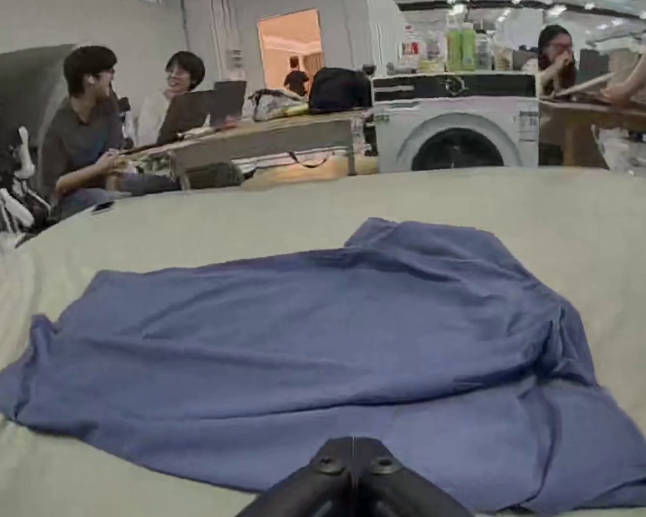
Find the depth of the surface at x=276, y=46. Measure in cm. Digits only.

576.3

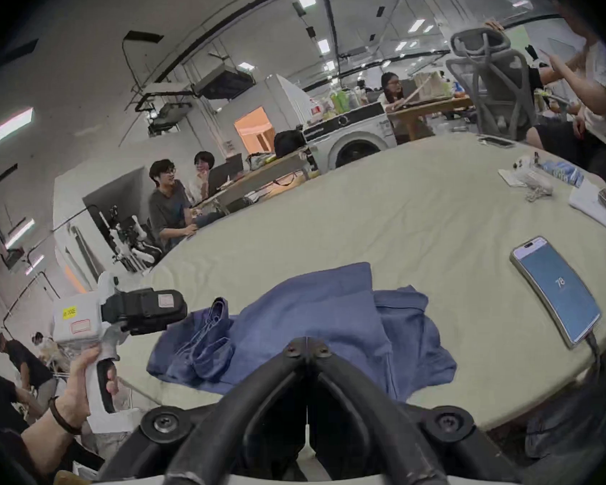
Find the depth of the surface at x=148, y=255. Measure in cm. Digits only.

252.8

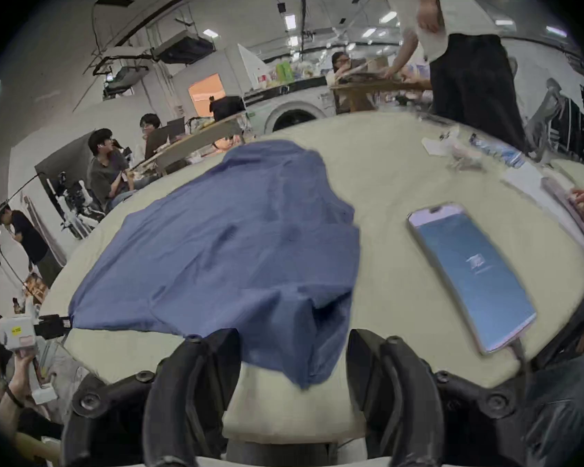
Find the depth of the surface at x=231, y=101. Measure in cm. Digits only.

109.7

